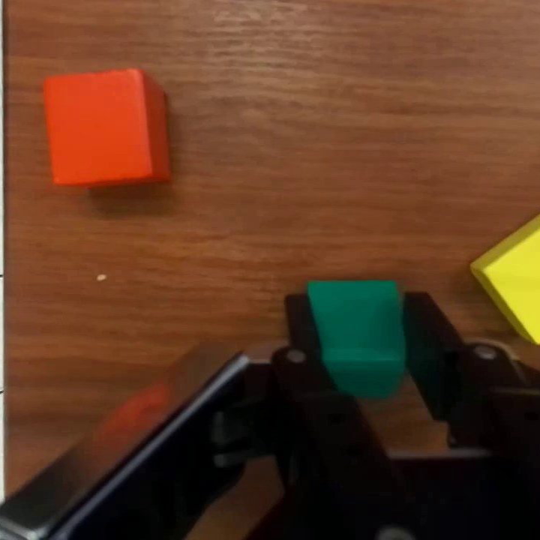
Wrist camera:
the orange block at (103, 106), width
0.034 meters
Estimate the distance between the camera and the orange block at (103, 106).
0.153 meters
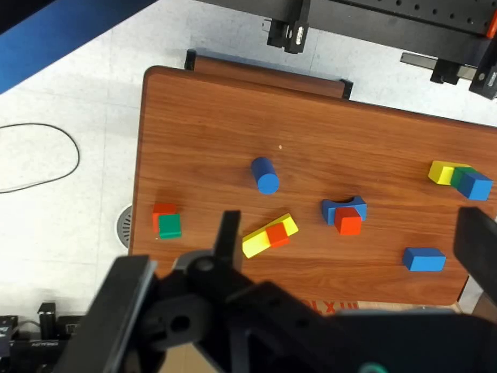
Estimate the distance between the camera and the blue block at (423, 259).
0.649 meters
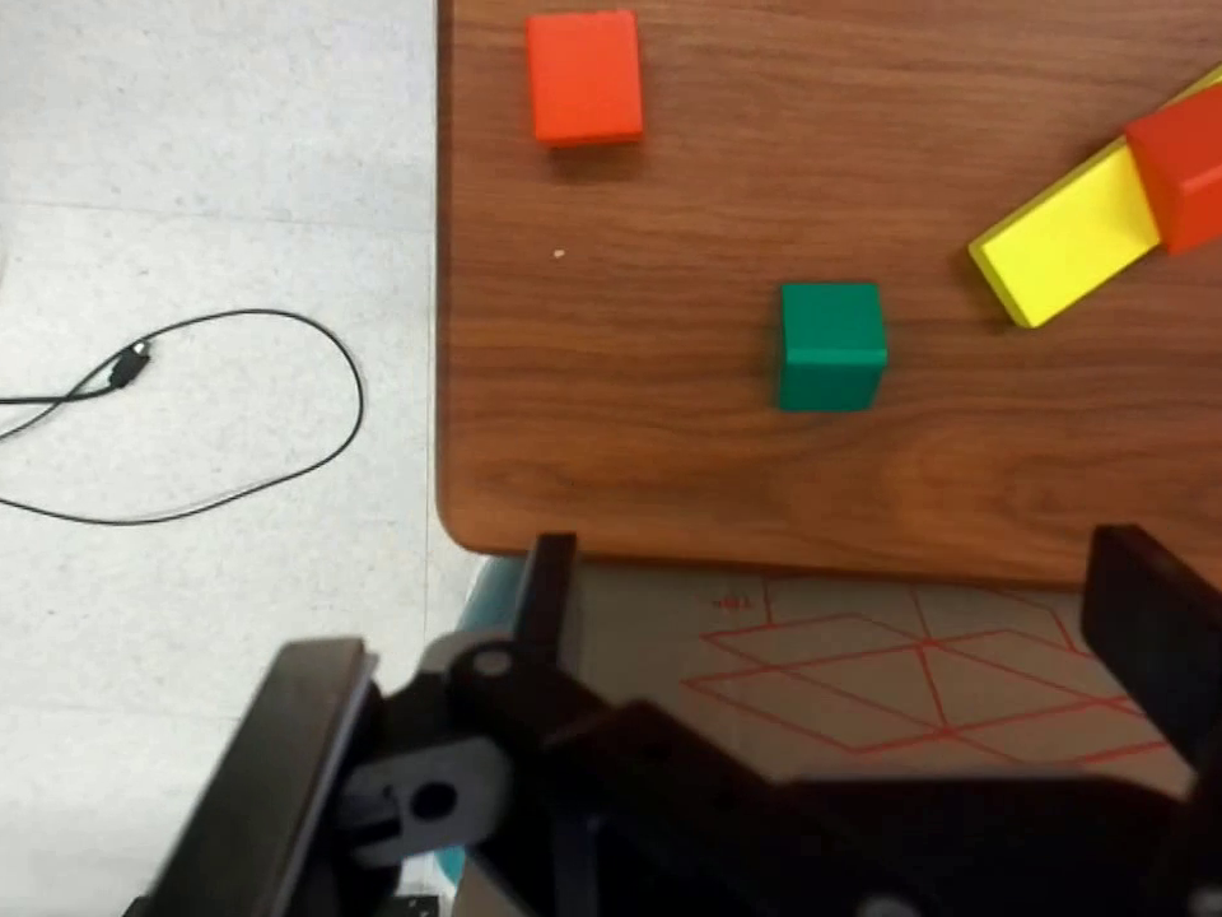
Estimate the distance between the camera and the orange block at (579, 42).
0.237 meters
